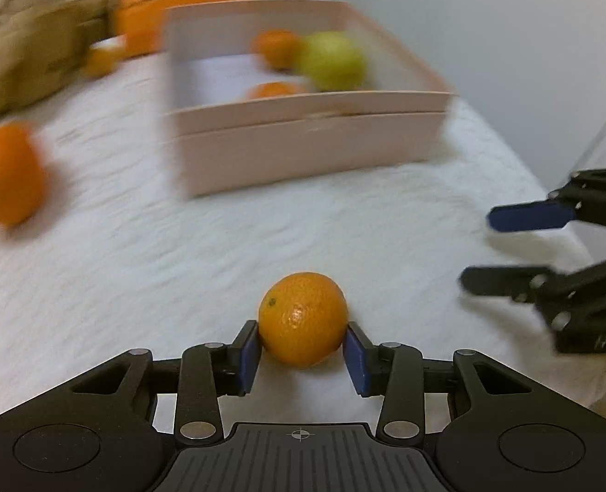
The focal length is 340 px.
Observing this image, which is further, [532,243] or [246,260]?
[532,243]

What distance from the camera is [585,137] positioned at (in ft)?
1.201

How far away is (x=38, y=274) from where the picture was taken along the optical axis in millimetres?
167

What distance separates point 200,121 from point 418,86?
17.6 centimetres

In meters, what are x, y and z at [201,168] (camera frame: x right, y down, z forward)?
(-0.060, -0.046, 0.193)

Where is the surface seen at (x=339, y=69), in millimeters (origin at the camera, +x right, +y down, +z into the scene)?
(30, -146, 259)

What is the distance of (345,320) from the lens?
0.139 m

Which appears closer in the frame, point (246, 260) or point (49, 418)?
point (49, 418)

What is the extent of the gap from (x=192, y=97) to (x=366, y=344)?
256mm

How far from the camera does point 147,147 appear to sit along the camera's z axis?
234mm

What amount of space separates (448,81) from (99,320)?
2.295 ft

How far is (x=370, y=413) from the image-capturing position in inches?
6.01

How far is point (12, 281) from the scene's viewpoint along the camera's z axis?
161 millimetres

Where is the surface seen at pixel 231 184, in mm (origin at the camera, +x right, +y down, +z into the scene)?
(-45, -39, 213)

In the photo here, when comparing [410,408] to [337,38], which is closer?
[410,408]

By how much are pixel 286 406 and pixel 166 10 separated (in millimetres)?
334

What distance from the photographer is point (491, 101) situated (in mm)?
517

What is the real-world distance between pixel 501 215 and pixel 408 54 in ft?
0.492

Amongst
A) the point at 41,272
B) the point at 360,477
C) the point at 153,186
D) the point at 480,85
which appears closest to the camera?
the point at 360,477

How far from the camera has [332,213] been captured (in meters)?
0.218

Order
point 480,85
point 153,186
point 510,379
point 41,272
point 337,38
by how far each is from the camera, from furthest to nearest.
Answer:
point 480,85, point 337,38, point 153,186, point 41,272, point 510,379

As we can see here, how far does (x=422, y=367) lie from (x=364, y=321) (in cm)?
9.5

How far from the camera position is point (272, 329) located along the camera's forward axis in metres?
0.131
